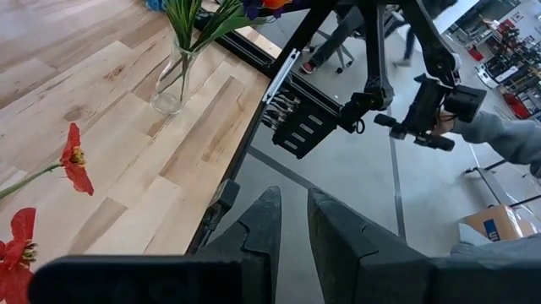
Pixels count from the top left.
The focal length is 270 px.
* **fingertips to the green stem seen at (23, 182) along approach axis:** 8.2 in
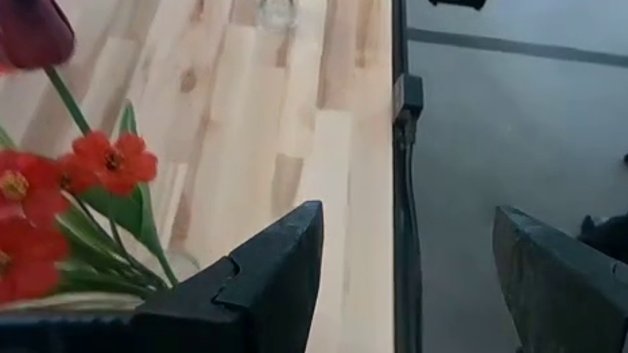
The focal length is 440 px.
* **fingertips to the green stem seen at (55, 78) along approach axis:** 4.7 in
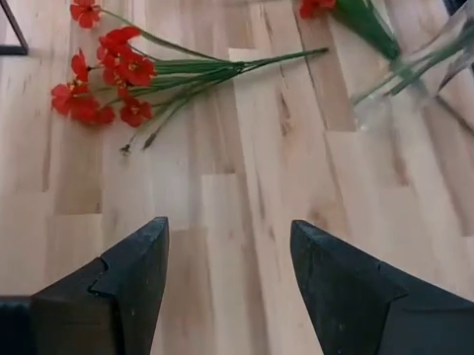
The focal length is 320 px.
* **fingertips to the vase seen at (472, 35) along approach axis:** 6.3 in
